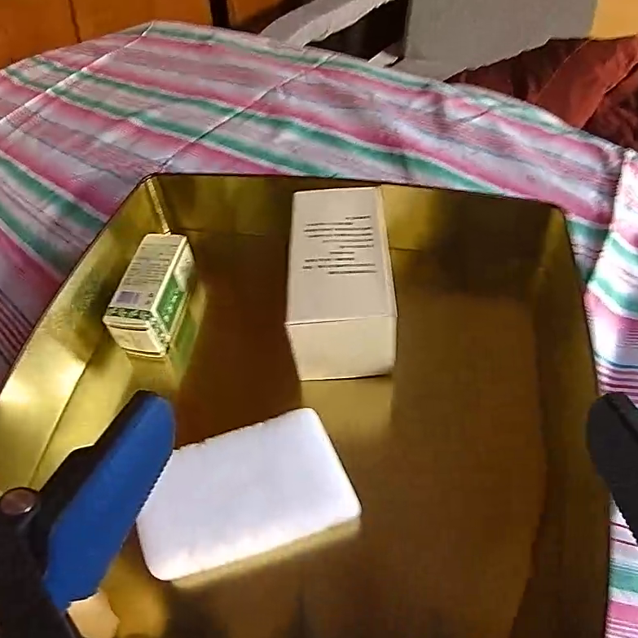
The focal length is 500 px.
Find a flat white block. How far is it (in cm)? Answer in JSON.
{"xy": [248, 494], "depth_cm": 19.3}
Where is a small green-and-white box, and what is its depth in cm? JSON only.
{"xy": [150, 294], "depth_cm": 26.3}
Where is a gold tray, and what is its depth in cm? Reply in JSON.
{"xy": [578, 331], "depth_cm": 23.0}
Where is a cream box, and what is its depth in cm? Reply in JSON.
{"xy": [341, 290], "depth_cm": 24.0}
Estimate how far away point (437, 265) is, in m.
0.320
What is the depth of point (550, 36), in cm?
85.8
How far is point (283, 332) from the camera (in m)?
0.286
